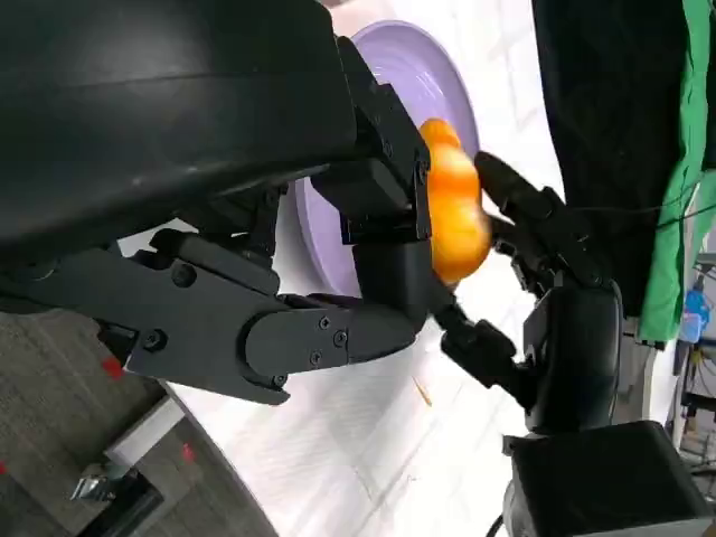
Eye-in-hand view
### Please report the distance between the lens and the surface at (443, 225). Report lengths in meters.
0.222 meters

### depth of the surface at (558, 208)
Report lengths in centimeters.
24.3 centimeters

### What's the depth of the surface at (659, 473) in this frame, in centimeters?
15.3 centimeters

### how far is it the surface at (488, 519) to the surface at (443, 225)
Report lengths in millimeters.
446 millimeters

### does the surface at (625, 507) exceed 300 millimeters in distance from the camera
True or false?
false

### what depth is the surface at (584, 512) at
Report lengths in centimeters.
14.5 centimeters

